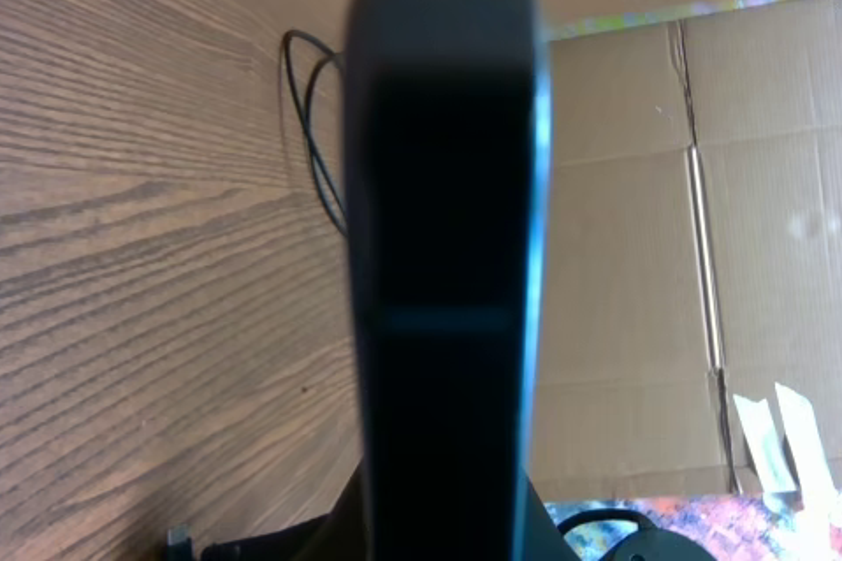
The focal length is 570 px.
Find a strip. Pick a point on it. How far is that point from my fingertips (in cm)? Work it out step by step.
Where the fingertips would meet: at (443, 448), depth ≈ 9.5 cm
Strip: at (754, 414), depth ≈ 98.1 cm
Ahead = object depth − fingertip depth = 98.1 − 9.5 = 88.6 cm
Right of the fingertips ≈ 52.9 cm
Down from the fingertips ≈ 25.7 cm
Straight-line distance = √(ahead² + right² + down²) = √(88.6² + 52.9² + 25.7²) = 106.3 cm
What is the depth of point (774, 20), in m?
0.929
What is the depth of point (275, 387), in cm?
36.2
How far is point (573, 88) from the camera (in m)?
0.987
